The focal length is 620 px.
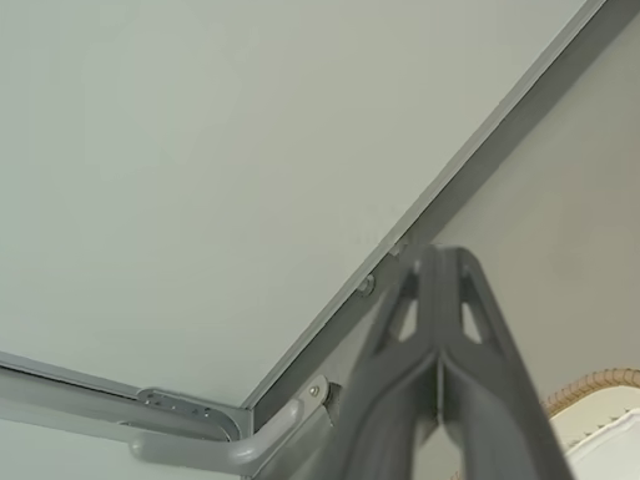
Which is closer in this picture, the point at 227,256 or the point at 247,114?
the point at 247,114

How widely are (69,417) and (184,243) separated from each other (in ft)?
0.898

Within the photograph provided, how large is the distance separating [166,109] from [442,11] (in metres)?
0.324

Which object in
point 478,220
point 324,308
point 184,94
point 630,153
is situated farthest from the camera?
point 324,308

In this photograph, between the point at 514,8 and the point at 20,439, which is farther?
the point at 20,439

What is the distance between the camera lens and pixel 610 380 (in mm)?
380

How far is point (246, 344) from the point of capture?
0.955 m

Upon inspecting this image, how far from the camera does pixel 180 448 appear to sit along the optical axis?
893 millimetres

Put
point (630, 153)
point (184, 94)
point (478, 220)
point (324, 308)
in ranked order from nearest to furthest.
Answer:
1. point (630, 153)
2. point (184, 94)
3. point (478, 220)
4. point (324, 308)

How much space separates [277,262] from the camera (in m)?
0.859

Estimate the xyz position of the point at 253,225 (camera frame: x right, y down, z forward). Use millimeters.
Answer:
(-82, -20, 817)

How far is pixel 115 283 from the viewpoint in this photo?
857 millimetres

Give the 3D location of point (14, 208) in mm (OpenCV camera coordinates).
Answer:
(-350, -38, 770)

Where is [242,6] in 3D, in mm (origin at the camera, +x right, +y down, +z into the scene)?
(-78, -241, 641)

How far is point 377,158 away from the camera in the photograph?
765mm

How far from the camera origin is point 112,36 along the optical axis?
2.140ft

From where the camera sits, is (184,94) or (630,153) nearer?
(630,153)

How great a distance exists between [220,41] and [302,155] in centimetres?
16.5

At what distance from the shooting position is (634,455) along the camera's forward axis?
42.2 centimetres

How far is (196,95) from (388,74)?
21.5 cm

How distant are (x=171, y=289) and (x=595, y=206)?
0.562 m

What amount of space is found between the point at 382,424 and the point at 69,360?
94.9cm

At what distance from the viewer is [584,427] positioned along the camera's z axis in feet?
1.387
